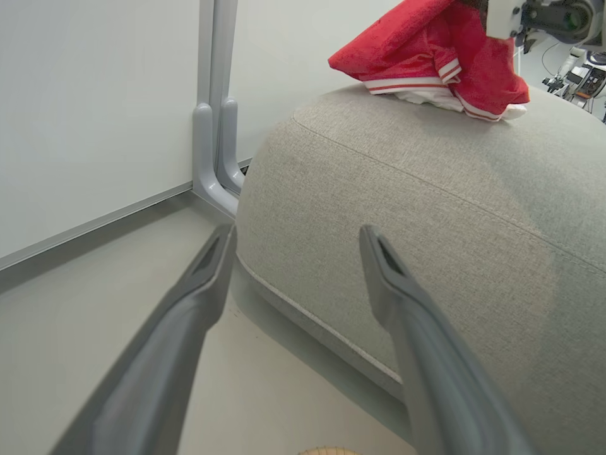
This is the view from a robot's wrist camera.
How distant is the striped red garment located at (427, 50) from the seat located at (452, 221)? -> roughly 19.4 cm
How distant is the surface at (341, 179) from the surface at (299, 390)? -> roughly 28.5 cm
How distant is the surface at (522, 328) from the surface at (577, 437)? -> roughly 10.5 cm
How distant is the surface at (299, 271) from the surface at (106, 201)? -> roughly 32.9 cm
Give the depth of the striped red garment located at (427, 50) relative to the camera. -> The striped red garment located at (427, 50) sits about 33.4 cm away.
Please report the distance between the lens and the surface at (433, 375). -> Maybe 6.6 cm.
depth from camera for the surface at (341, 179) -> That's 31.1 cm.
